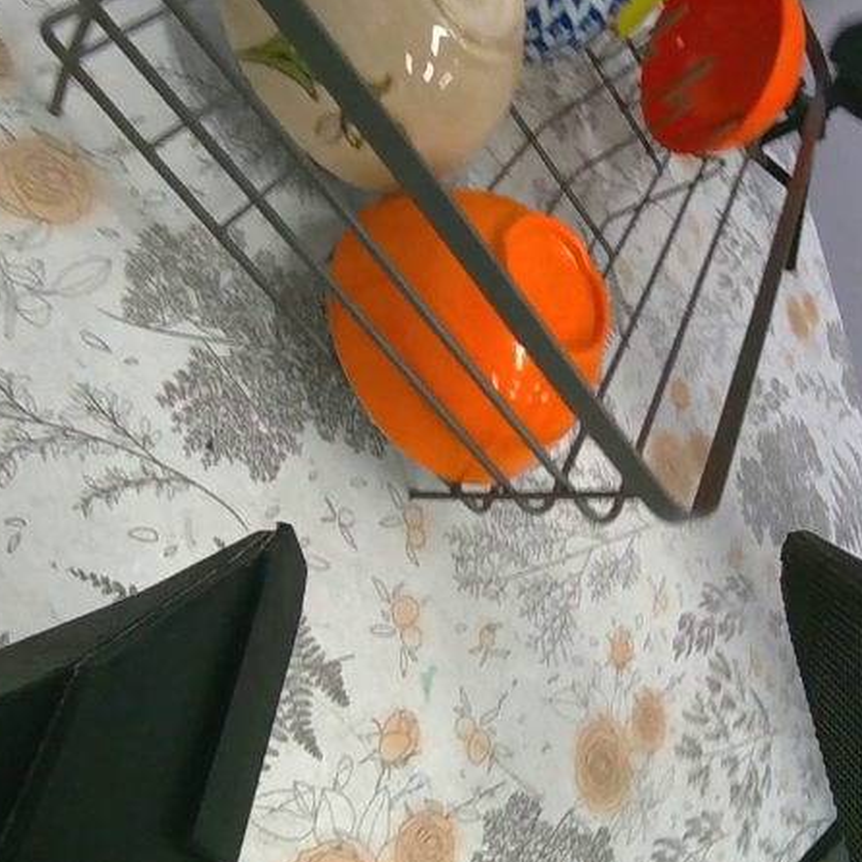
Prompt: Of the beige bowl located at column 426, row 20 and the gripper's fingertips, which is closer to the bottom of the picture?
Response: The gripper's fingertips are nearer the bottom of the picture than the beige bowl located at column 426, row 20.

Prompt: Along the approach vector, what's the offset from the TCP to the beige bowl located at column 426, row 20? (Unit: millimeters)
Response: Looks like 196 mm.

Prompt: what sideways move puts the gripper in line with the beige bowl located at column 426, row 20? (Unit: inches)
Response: Estimate: 1.5 in left.

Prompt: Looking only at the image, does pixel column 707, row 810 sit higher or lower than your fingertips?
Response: Pixel column 707, row 810 is lower in the image.

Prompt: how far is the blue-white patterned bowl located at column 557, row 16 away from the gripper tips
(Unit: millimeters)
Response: The gap is 291 mm.

